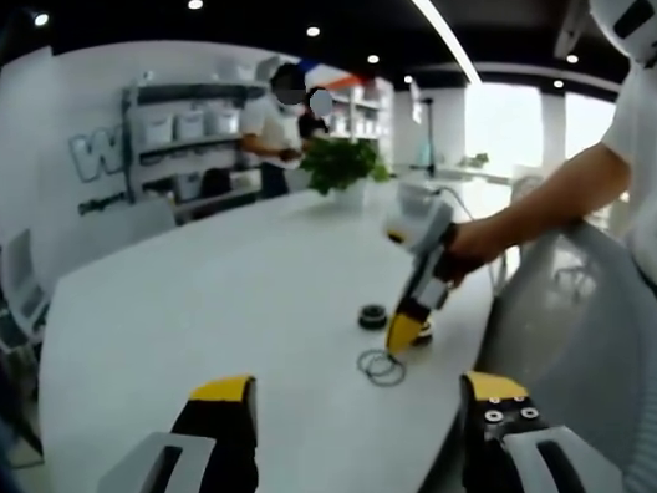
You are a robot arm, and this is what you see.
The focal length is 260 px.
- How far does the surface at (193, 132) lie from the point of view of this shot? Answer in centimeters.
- Looks like 188.2 cm.
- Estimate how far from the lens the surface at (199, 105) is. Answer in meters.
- I'd say 2.275 m.
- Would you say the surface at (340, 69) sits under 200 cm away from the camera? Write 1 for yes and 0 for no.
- 0
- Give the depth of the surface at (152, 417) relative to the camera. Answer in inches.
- 8.2 in.
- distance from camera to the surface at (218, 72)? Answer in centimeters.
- 199.2 cm or so.
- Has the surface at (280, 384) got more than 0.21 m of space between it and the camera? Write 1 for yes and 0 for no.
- 1
